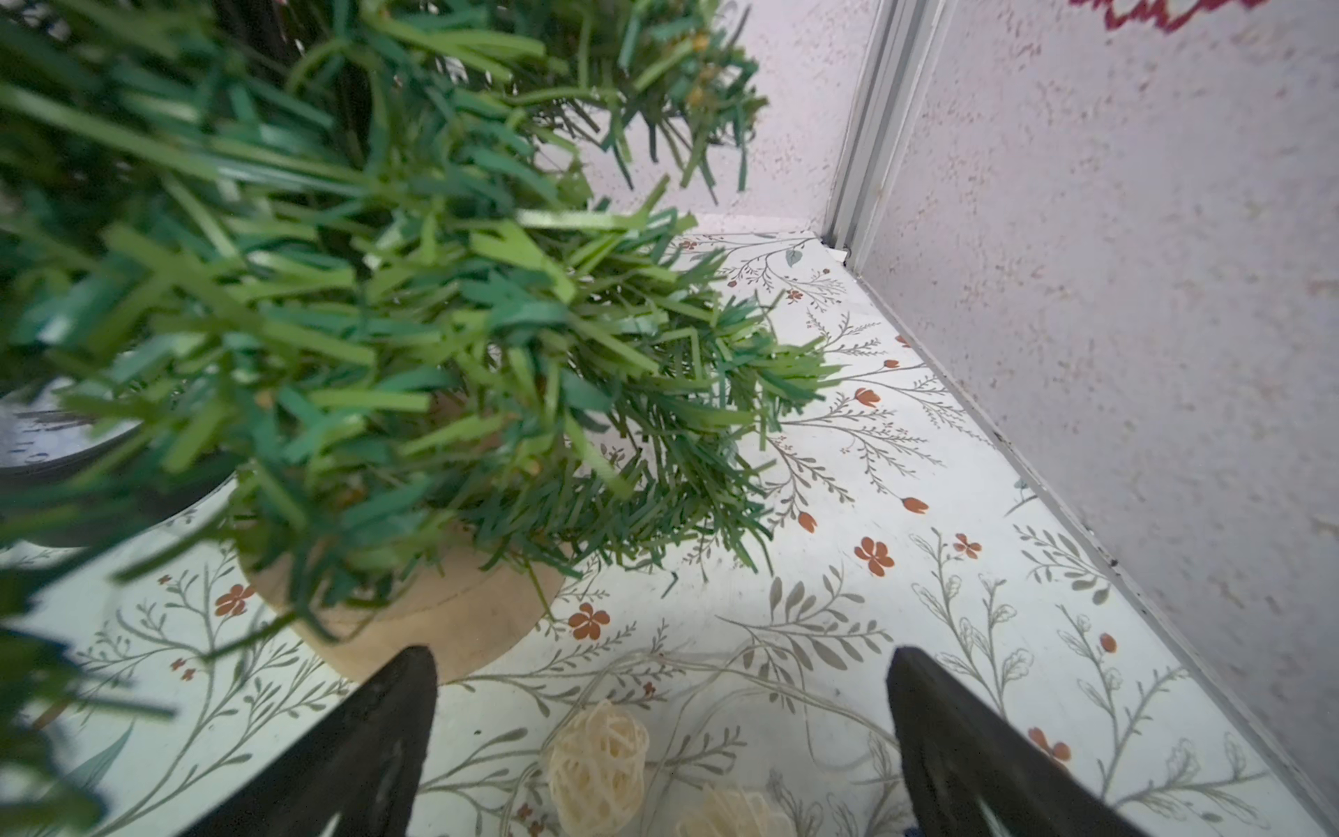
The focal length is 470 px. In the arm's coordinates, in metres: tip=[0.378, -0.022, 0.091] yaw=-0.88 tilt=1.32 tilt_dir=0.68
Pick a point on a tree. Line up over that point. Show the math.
Tree: at (404, 326)
Spot straight below the gripper: (660, 790)
Offset right in the image ≈ -0.045 m
Offset up in the image ≈ 0.027 m
Image right, in the arm's axes = (cos(yaw), sin(yaw)) = (cos(-0.88), sin(-0.88)) = (0.637, -0.771)
Image up, in the arm's axes = (-sin(yaw), cos(yaw)) = (0.771, 0.637)
Move = offset right * image right + offset up * image up = -0.045 * (0.637, -0.771) + 0.027 * (0.771, 0.637) = (-0.008, 0.052) m
Goal = tip + move = (0.378, -0.022) + (-0.008, 0.052) = (0.370, 0.030) m
Distance to move = sqrt((-0.008)^2 + 0.052^2) = 0.053 m
Lined up before the move (within 0.02 m)? 0.053 >= 0.02, so no
